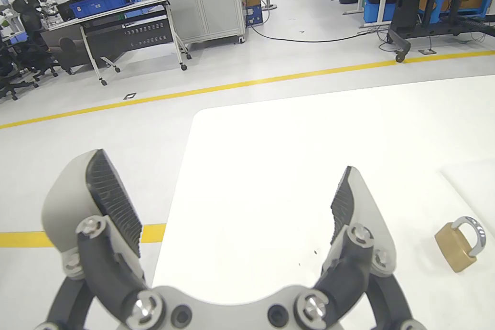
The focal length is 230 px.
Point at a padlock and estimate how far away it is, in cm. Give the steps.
Pixel: (457, 244)
Edge pixels: (451, 222), (475, 261)
Size in the image = sqrt((475 - 451)^2 + (261 - 222)^2) = 46 px
Real size ≈ 4.2 cm
Depth = focal length * real size / size in the image = 230 * 4.2 / 46 = 21.0 cm
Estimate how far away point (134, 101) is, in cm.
226.7
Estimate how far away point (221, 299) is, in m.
0.257
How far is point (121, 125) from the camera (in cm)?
197.3
